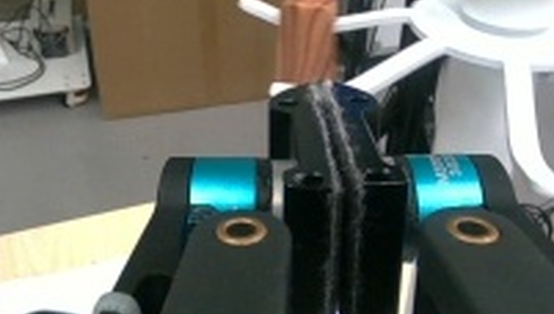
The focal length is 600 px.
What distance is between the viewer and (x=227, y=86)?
2.082 metres

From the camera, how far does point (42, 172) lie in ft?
5.777

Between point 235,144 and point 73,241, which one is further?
point 235,144

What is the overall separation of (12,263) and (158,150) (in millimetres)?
1223

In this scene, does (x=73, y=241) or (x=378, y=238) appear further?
(x=73, y=241)

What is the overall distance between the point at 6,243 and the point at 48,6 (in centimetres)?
182.2

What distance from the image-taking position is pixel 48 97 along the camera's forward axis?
82.43 inches

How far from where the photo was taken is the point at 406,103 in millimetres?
1470

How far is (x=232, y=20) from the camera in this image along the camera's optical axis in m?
1.947

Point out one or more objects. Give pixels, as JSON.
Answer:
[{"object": "wooden handle", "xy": [310, 28]}]

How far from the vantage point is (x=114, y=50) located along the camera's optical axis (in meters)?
1.886

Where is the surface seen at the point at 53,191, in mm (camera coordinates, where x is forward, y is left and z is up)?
(1686, 633, -97)

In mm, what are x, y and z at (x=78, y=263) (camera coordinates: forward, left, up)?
(649, 215, -114)

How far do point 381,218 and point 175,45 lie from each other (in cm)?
191.9

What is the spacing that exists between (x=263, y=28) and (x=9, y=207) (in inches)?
38.13

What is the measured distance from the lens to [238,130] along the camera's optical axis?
1961 mm

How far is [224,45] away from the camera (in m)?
1.988
